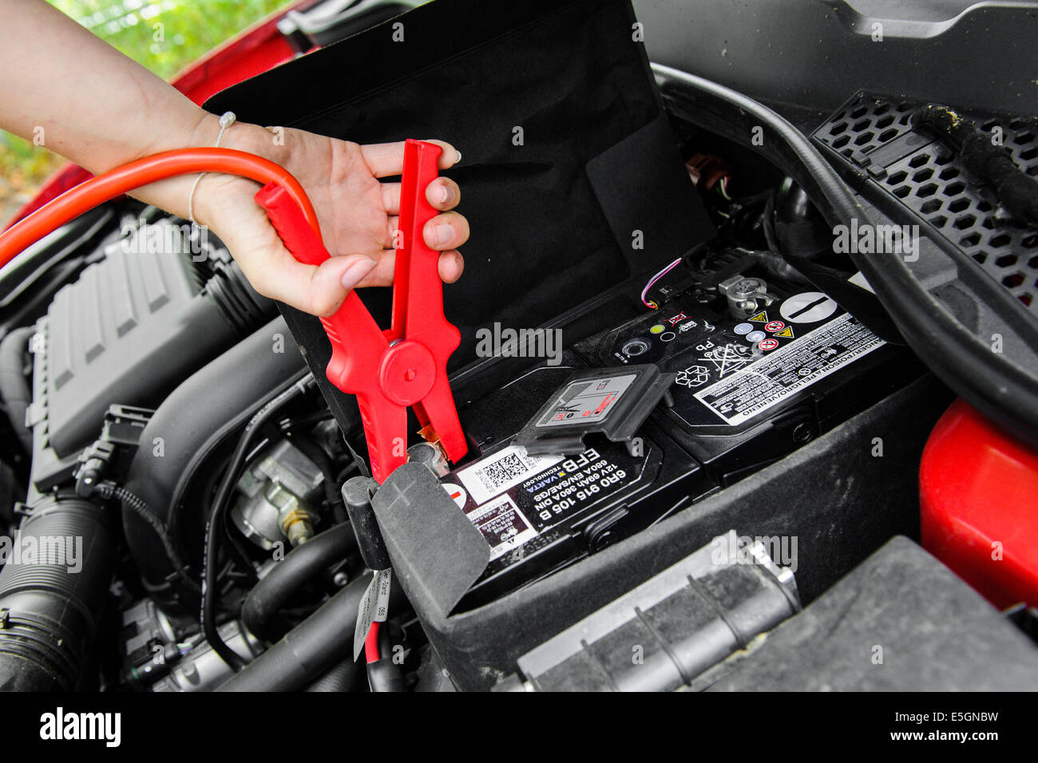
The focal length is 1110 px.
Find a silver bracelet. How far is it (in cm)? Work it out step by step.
Position in the image: (219, 137)
Edges: (188, 218), (231, 111)
Span in pixels = √((231 - 188)² + (218 - 111)²) = 115 px
Physical span ≈ 6.0 cm
Distance = focal length · physical span / span in pixels = 1110 · 6.0 / 115 = 57.9 cm
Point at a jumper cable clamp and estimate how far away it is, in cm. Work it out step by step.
Position in the image: (408, 337)
Edges: (405, 461), (408, 140)
Span in pixels = √((408 - 405)² + (461 - 140)²) = 321 px
Physical span ≈ 17.1 cm
Distance = focal length · physical span / span in pixels = 1110 · 17.1 / 321 = 59.1 cm
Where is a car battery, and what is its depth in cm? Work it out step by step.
Position in the image: (674, 442)
Edges: (466, 513), (865, 326)
Span in pixels = √((865 - 466)² + (513 - 326)²) = 441 px
Physical span ≈ 23.3 cm
Distance = focal length · physical span / span in pixels = 1110 · 23.3 / 441 = 58.6 cm
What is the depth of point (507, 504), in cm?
56.3
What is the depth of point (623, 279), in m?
0.702
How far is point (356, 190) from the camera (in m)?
0.655
